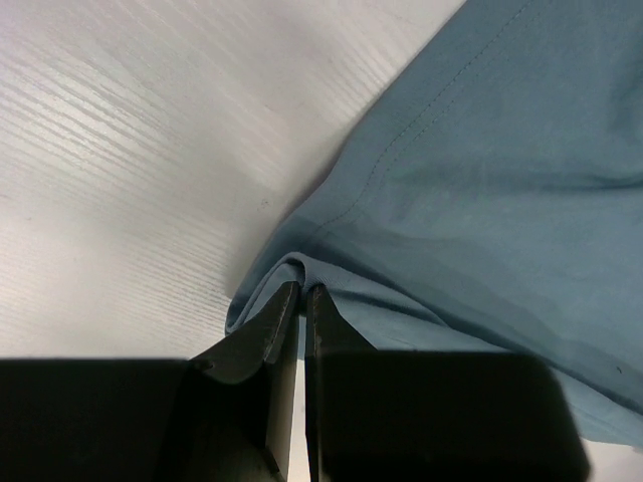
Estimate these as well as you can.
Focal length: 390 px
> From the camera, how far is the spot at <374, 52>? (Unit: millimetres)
Approx. 140 millimetres.
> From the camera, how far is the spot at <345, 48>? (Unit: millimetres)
Approx. 137 millimetres.
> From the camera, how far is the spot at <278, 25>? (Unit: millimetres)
Approx. 128 millimetres.
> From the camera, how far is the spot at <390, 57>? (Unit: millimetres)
Approx. 142 millimetres.
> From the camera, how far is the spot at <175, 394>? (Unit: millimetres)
Approx. 42 millimetres.
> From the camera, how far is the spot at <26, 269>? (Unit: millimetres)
Approx. 164 millimetres.
